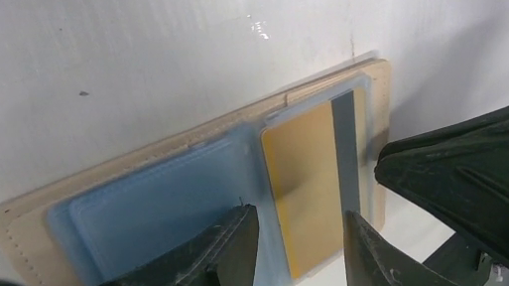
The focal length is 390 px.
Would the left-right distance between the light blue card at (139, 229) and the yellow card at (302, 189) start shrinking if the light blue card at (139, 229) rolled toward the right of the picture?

yes

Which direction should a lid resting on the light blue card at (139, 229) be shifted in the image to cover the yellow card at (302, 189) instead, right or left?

right

